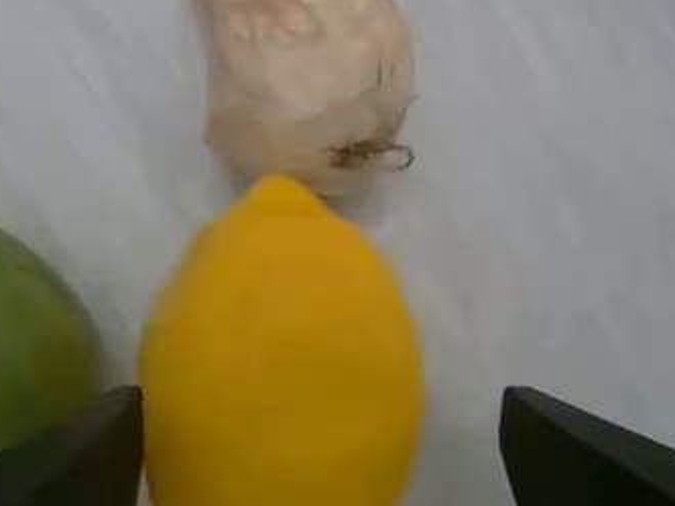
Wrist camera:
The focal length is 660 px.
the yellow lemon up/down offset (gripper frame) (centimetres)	up: 0.6
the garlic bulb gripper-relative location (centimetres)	left: 0.6, up: 5.4, forward: 2.0
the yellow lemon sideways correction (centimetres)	left: 0.7
